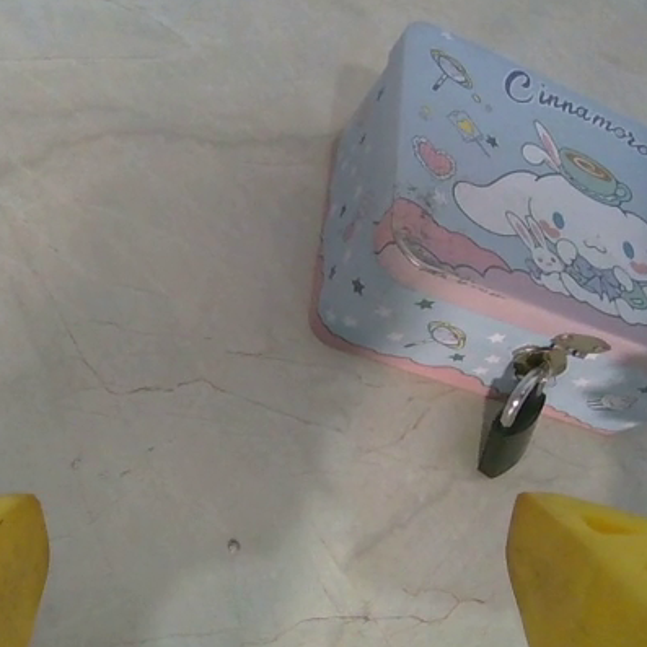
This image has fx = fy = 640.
<question>Would shifting the gripper to the left, as the camera sees it, shrink its sideways misalignment with the padlock near [510, 424]?</question>
<answer>no</answer>
<question>Measuring sideways from the padlock near [510, 424], which edge of the frame, left or right, could a ruler reach only in the longest distance?</question>
<answer>left</answer>
